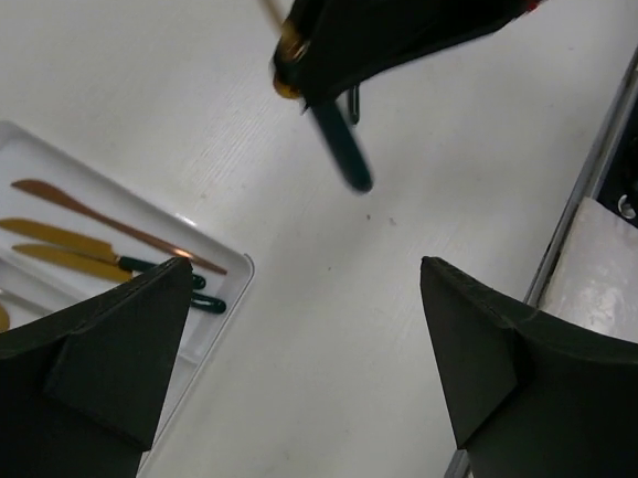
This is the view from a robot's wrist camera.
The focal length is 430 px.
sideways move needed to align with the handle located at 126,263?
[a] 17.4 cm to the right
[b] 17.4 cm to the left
b
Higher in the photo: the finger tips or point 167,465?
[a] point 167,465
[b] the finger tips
b
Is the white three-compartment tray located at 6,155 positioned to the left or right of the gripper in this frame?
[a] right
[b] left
b
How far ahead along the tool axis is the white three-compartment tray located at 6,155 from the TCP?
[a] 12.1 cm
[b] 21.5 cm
b
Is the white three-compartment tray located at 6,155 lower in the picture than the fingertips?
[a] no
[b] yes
a
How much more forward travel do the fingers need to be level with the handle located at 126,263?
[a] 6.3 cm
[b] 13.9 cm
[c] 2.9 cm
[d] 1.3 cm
b
